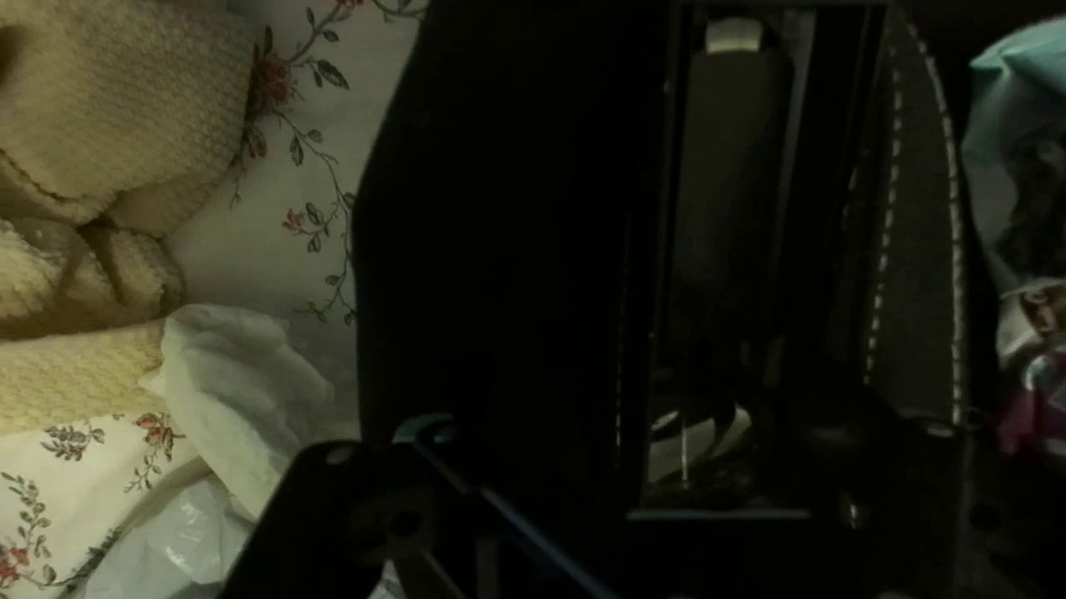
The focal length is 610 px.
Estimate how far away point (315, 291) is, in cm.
27.5
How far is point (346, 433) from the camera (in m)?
0.239
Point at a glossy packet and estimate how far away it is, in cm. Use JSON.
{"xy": [1011, 165], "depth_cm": 17.6}
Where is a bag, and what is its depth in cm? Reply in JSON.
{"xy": [491, 215], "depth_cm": 15.1}
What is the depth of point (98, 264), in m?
0.234
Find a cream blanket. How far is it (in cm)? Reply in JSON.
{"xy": [141, 109], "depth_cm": 21.6}
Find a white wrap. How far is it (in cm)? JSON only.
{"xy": [238, 374], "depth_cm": 22.1}
